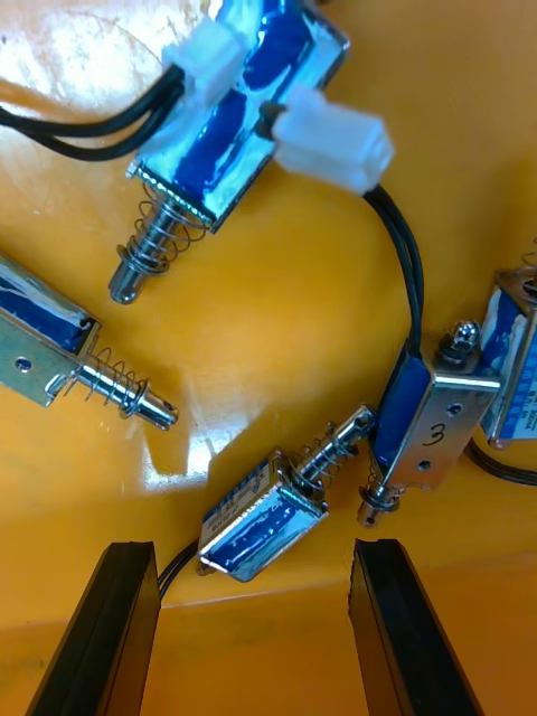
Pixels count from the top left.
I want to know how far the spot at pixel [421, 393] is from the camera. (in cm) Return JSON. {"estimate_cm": 8.0}
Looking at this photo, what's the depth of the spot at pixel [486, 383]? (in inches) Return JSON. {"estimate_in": 3.1}
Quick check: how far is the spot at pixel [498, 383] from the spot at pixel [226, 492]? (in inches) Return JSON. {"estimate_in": 2.8}
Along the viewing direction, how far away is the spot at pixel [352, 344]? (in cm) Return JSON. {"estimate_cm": 9.1}
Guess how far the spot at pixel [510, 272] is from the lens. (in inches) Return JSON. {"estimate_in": 3.2}
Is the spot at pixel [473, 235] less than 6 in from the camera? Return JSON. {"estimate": true}
